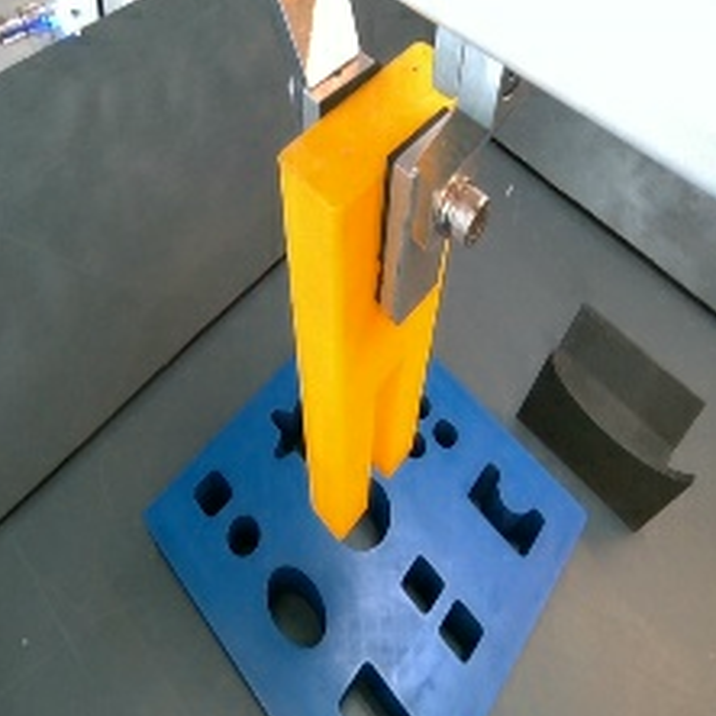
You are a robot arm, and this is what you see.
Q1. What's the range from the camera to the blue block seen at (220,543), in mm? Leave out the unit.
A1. 338

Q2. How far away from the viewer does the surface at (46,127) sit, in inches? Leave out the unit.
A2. 15.1

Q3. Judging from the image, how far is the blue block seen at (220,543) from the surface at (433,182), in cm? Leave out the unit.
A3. 27.8

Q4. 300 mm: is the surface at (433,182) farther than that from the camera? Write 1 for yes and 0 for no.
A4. 0

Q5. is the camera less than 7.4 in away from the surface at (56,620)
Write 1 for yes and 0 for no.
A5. 0

